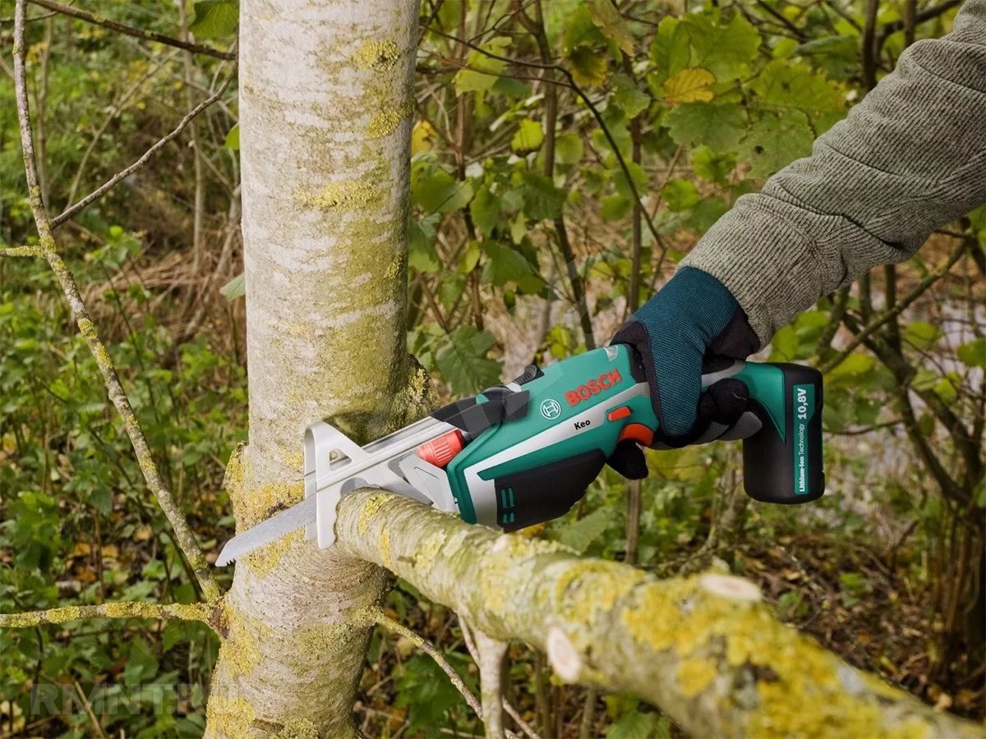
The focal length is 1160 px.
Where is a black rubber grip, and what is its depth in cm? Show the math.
Pixel: (544, 489)
Opposite edges: (496, 514), (605, 459)
Size in pixels = sqrt((605 - 496)**2 + (514 - 459)**2) = 122 px
Physical size ~ 8.6 cm
Distance from the camera = focal length * physical size / size in pixels = 1160 * 8.6 / 122 = 81.8 cm
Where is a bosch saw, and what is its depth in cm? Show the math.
Pixel: (547, 447)
Opposite edges: (222, 551), (818, 408)
Size in pixels = sqrt((818 - 222)**2 + (551 - 408)**2) = 613 px
Physical size ~ 42.7 cm
Distance from the camera = focal length * physical size / size in pixels = 1160 * 42.7 / 613 = 80.8 cm
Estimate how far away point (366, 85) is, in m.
0.63
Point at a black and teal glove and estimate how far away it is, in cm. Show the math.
Pixel: (682, 360)
Opposite edges: (645, 476), (698, 271)
Size in pixels = sqrt((698 - 645)**2 + (476 - 271)**2) = 212 px
Physical size ~ 16.5 cm
Distance from the camera = focal length * physical size / size in pixels = 1160 * 16.5 / 212 = 90.3 cm
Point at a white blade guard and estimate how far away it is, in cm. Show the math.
Pixel: (370, 470)
Opposite edges: (305, 482), (443, 470)
Size in pixels = sqrt((443 - 305)**2 + (482 - 470)**2) = 139 px
Physical size ~ 8.3 cm
Distance from the camera = focal length * physical size / size in pixels = 1160 * 8.3 / 139 = 69.3 cm
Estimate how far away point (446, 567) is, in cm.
55.4
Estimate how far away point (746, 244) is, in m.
0.92
